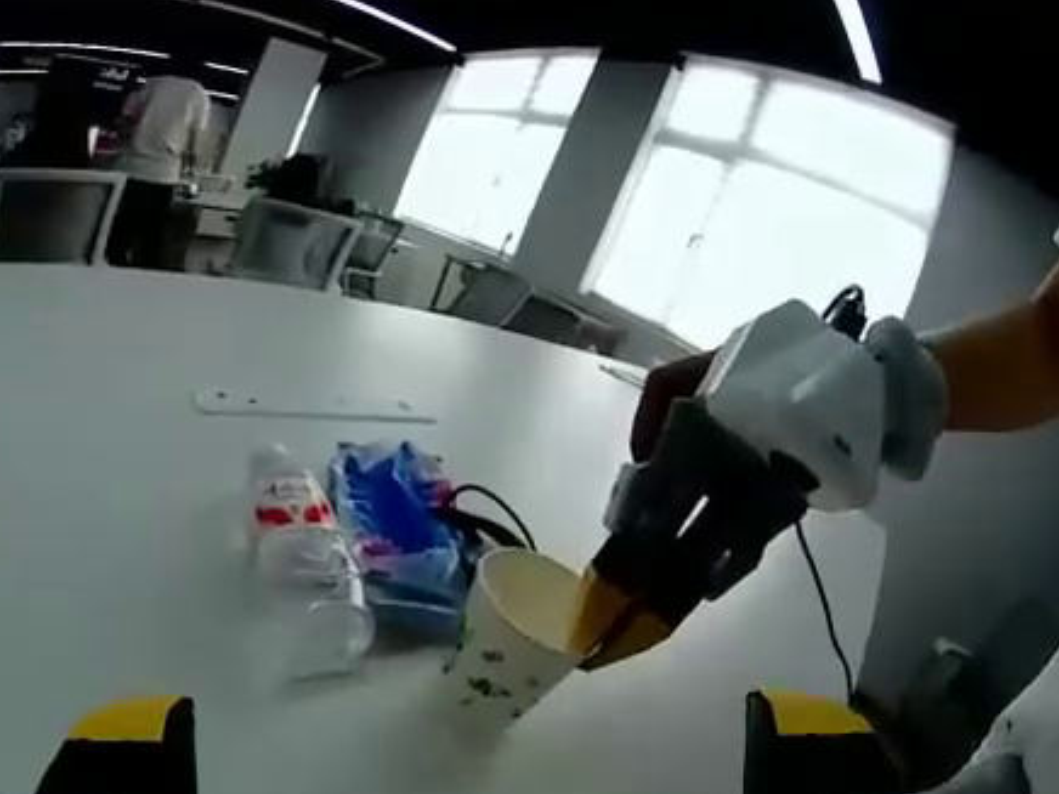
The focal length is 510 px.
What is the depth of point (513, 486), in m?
0.56
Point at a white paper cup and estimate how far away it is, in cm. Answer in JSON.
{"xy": [513, 656], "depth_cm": 22.1}
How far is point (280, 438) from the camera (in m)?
0.46
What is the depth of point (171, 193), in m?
2.05
